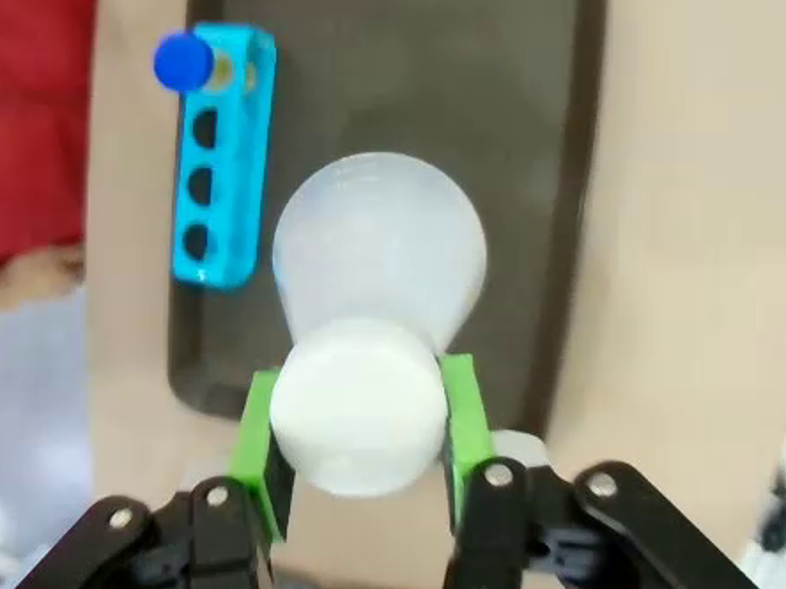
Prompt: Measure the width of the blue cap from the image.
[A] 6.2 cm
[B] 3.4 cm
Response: B

